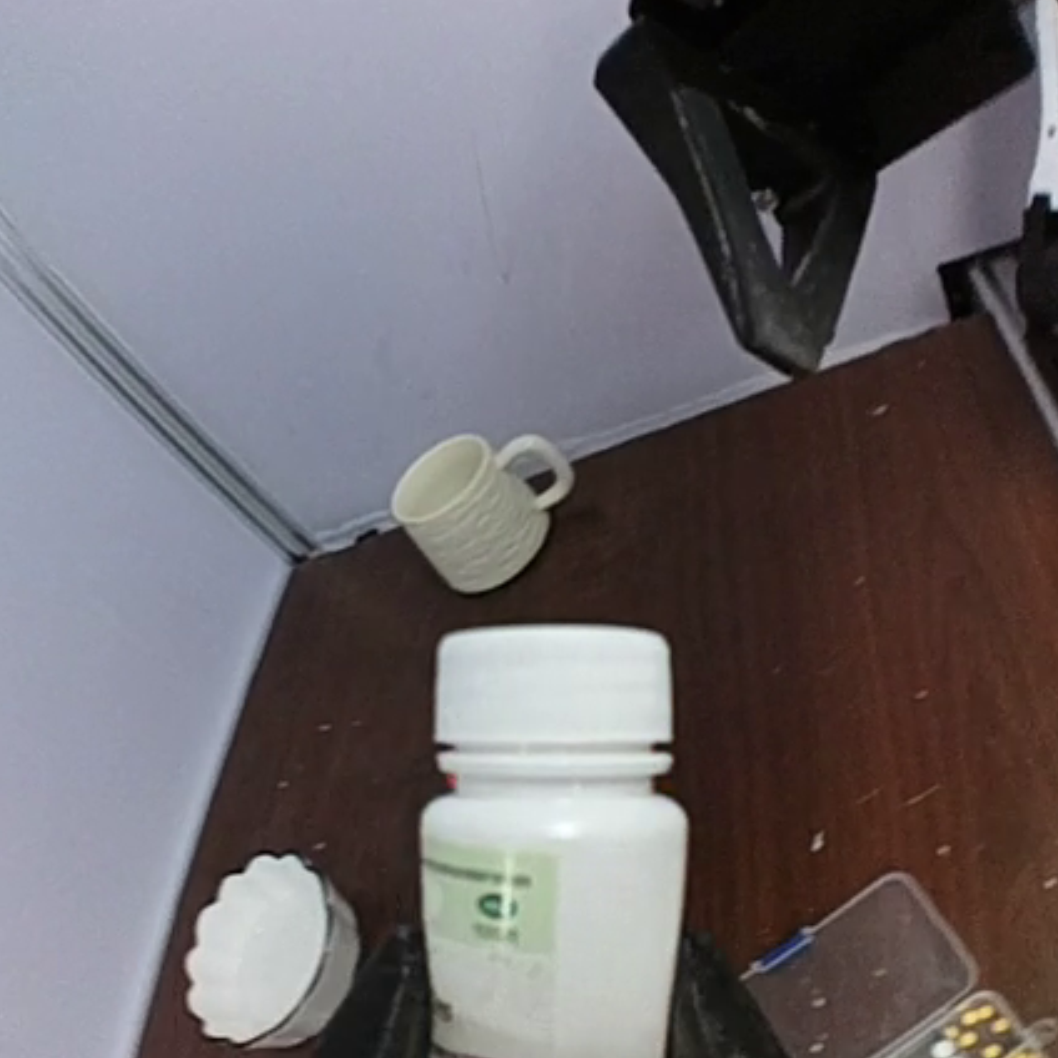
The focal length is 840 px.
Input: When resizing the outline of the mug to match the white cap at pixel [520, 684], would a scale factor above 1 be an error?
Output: Yes
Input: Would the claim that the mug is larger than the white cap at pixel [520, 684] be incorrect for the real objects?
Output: No
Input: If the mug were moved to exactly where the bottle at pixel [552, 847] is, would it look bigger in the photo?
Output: Yes
